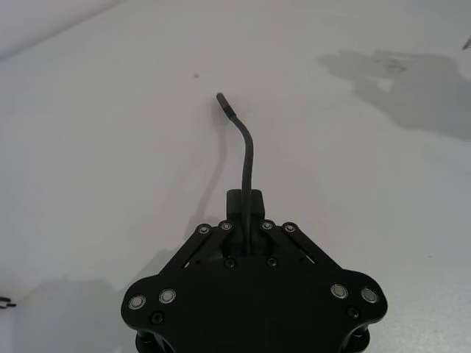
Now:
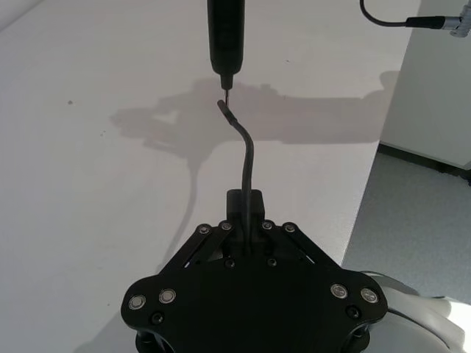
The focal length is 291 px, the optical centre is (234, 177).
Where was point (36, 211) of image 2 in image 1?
[140, 185]
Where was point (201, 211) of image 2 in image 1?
[335, 251]
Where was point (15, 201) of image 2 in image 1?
[123, 168]
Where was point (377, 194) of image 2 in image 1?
out of view
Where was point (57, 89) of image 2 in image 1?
[195, 58]
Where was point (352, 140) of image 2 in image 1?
out of view
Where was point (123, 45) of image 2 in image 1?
[275, 24]
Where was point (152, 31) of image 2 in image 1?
[312, 14]
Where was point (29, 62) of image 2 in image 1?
[176, 27]
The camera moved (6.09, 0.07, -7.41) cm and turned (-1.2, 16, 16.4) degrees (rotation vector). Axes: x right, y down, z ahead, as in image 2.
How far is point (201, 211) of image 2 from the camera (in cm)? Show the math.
Same point in image 1: (335, 251)
Lens distortion: small
Without the rotation = (335, 251) rotated by (1.2, -16, -16.4) degrees = (265, 222)
Shift in x = 265 - 201 = 64 px
Pixels from centre = 265 - 234 = 31 px
Depth = (focal length * move right - pixels from centre * move ahead) / shift = (291 * 6.09 - 31 * (-7.41)) / 64 = (1772.19 - (-229.71)) / 64 = 2001.9 / 64 = 31.3 cm
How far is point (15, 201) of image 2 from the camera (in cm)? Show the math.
Same point in image 1: (123, 168)
Lens distortion: small
Without the rotation = (123, 168) rotated by (1.2, -16, -16.4) degrees = (18, 210)
Shift in y = 210 - 201 = 9 px, too small to triangulate
Depth by eye ~ 30.9 cm
